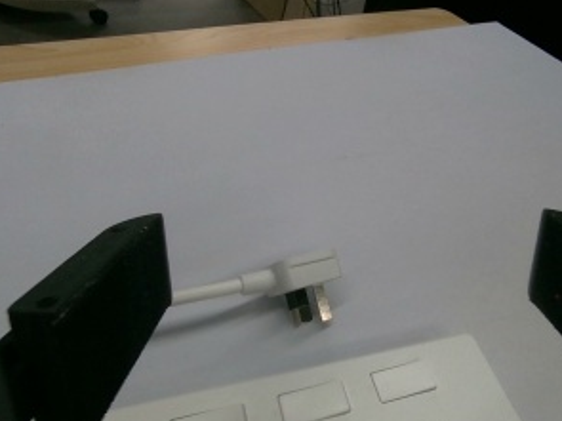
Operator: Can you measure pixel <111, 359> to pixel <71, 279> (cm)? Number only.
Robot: 1.7
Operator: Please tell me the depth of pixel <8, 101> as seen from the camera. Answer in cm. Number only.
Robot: 32.1
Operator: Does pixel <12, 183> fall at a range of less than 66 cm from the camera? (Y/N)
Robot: Y
